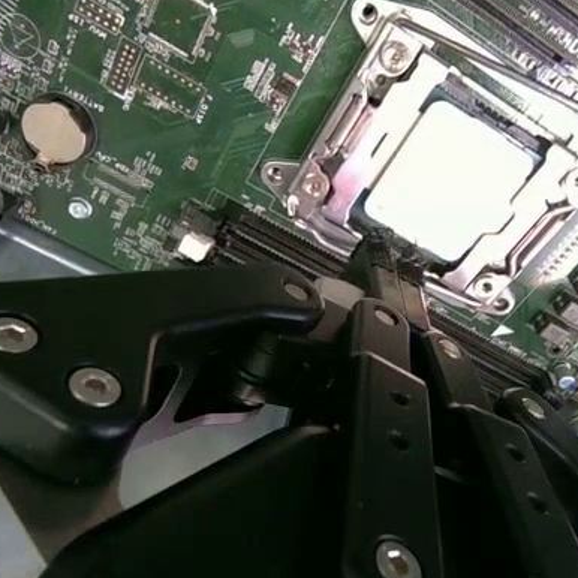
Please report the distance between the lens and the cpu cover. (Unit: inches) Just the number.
7
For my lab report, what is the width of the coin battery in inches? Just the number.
1
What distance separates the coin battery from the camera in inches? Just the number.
7
